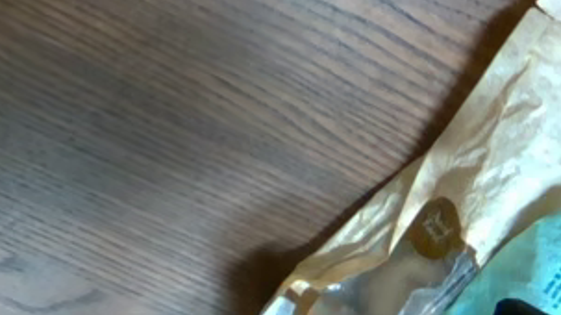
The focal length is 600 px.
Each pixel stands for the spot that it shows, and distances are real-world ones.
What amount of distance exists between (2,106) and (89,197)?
0.051m

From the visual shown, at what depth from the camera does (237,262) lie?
26.1 cm

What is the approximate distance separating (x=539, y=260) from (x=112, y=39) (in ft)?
0.555

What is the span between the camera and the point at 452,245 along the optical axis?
0.227 metres

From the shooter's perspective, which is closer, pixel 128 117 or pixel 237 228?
pixel 128 117

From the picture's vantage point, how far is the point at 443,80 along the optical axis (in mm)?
245

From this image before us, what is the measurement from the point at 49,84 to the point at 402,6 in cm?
13.9

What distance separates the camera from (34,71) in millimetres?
219

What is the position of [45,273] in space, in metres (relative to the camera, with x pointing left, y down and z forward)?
(0.101, 0.050, 0.250)

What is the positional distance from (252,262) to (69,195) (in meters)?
0.082

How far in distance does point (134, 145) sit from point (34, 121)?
41 millimetres

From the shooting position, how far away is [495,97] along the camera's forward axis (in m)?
0.230

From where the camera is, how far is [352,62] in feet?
0.779

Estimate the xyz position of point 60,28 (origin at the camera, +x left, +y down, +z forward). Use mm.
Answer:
(83, -48, 215)

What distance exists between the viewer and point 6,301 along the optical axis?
0.827 feet

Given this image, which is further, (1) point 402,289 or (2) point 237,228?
(2) point 237,228

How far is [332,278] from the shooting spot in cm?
24.4

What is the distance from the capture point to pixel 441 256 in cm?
22.9

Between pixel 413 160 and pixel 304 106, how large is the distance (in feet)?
0.166

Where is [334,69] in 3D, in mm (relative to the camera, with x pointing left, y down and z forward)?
(-20, -34, 237)
